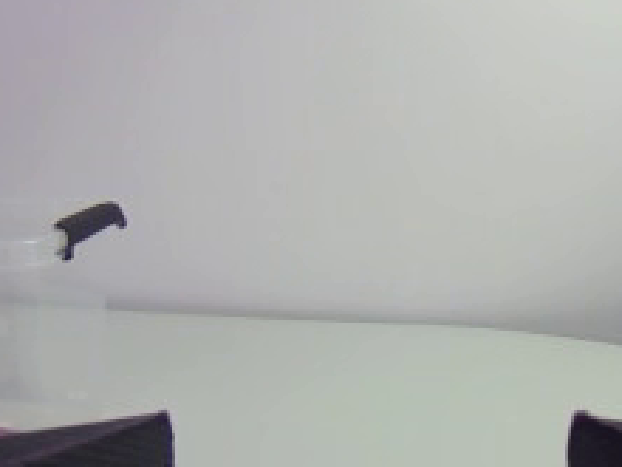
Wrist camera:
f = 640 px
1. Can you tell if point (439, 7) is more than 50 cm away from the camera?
Yes
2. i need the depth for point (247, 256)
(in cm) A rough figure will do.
81 cm
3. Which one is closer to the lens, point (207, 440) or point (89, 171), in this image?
Point (207, 440)
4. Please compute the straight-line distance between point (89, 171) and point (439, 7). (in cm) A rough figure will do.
49 cm
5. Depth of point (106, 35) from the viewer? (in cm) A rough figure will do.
77 cm
